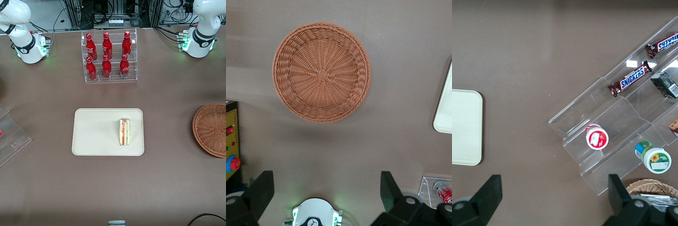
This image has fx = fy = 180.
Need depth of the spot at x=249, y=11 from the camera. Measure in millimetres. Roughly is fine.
About 553 mm from the camera.
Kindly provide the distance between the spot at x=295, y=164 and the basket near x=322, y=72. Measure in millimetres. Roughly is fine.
I'd say 357 mm.
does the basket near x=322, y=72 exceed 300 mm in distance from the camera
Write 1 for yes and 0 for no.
1
